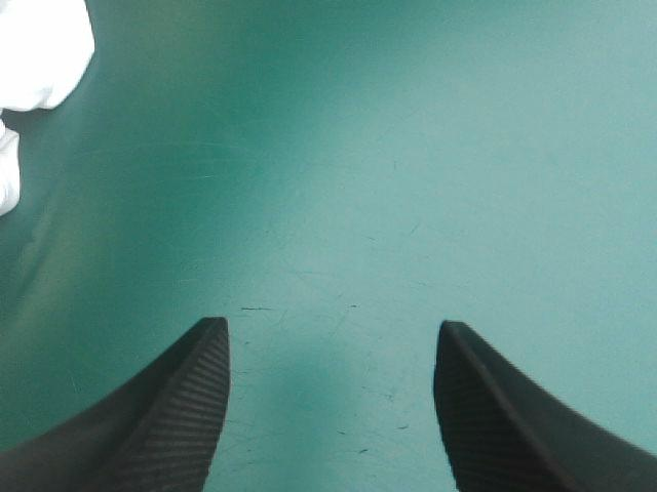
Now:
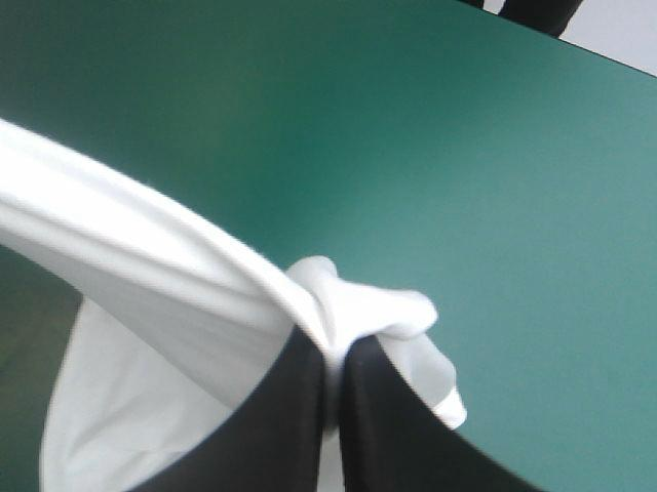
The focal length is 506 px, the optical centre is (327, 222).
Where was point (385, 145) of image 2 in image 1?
out of view
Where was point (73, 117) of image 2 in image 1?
out of view
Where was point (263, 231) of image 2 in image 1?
[243, 25]
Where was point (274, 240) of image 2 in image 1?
[255, 34]
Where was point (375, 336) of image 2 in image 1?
moved
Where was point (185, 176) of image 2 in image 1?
out of view
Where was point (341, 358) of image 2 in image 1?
moved
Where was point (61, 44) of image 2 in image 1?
out of view
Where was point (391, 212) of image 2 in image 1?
[371, 15]
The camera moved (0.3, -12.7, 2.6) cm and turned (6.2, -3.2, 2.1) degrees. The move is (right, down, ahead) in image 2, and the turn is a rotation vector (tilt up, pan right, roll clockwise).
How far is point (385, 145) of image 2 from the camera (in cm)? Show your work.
Same point in image 1: out of view, so can't triangulate
Estimated depth ≈ 46.6 cm
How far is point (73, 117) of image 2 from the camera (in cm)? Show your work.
Same point in image 1: out of view, so can't triangulate
Estimated depth ≈ 47.9 cm
